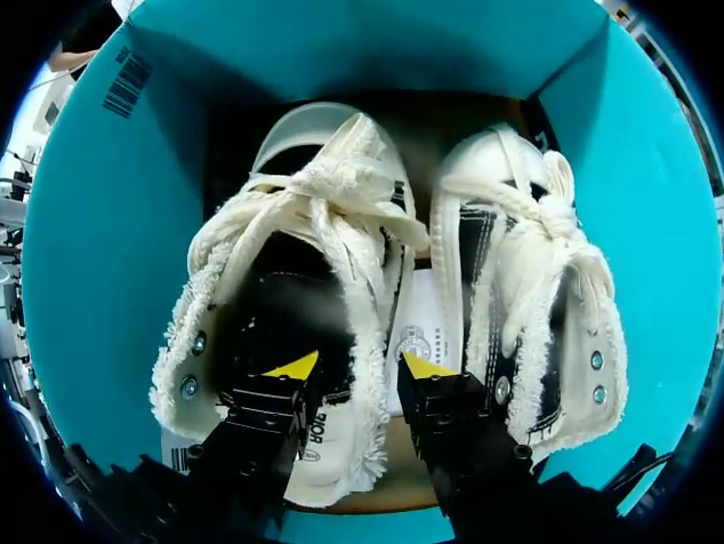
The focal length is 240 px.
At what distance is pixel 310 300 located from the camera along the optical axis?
3.76 inches

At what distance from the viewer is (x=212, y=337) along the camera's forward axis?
75 millimetres

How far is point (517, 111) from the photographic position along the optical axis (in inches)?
5.76

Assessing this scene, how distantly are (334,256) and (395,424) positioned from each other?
0.485 ft

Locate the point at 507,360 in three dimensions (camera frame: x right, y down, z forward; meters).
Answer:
(0.053, 0.032, 0.072)

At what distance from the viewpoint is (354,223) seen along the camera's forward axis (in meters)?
0.082

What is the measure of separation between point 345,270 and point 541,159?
120 millimetres

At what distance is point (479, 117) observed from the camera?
0.489ft

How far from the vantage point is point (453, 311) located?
0.128 m

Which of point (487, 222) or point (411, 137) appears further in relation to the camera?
point (411, 137)

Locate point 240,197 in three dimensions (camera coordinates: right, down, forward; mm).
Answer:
(-48, -29, 83)

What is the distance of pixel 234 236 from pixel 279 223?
0.017m

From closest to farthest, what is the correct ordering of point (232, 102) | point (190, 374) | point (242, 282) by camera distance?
point (190, 374) < point (242, 282) < point (232, 102)

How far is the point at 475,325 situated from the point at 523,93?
0.201m

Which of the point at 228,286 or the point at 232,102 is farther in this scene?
the point at 232,102

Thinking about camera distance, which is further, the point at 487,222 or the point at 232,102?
the point at 232,102

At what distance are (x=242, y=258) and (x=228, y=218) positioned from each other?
1.7cm

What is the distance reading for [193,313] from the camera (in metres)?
0.064

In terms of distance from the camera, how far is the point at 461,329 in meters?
0.117

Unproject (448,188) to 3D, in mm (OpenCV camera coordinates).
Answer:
(46, -45, 118)

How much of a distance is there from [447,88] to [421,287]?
0.159 metres

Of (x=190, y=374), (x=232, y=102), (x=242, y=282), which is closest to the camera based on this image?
(x=190, y=374)

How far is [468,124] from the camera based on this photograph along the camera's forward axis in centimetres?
15.0
